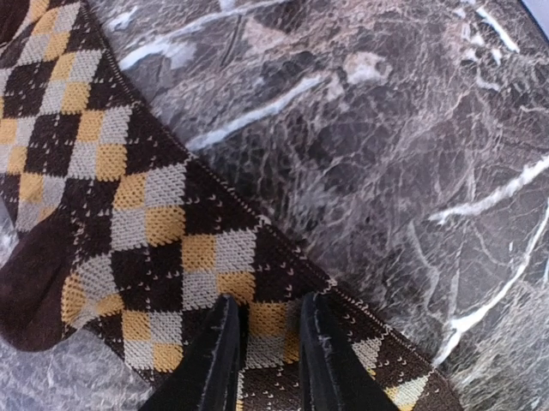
### What distance is the surface at (401, 22) from the camera at? Answer in a sentence.
The surface at (401, 22) has a depth from the camera of 86 millimetres.

### What distance separates the surface at (143, 258) from the camera? Answer in a sentence.
The distance between the lens and the surface at (143, 258) is 86 millimetres.

### Not the pixel distance, the real one: how far is the surface at (143, 258) from the surface at (105, 367)? Answer in a sentence.
The vector from the surface at (143, 258) to the surface at (105, 367) has a length of 59 millimetres.

### What's the camera's distance to the surface at (105, 367)? Answer in a sentence.
In this image, the depth of the surface at (105, 367) is roughly 97 millimetres.

